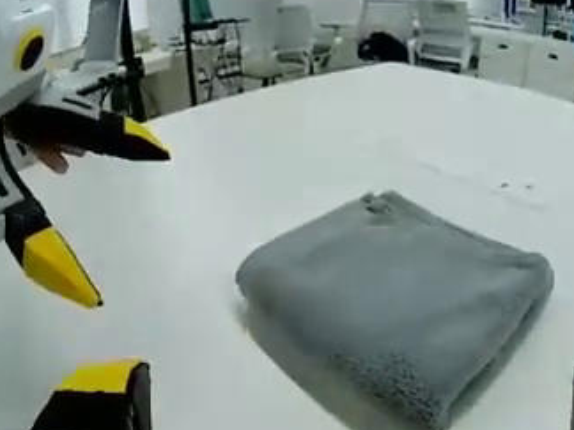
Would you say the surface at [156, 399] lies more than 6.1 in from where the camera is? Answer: Yep
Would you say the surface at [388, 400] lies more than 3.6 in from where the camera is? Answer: Yep
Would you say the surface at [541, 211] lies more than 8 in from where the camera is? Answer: Yep
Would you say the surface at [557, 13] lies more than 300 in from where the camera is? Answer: Nope
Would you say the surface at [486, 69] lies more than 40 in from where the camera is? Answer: Yep
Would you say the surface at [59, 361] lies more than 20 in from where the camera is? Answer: Nope
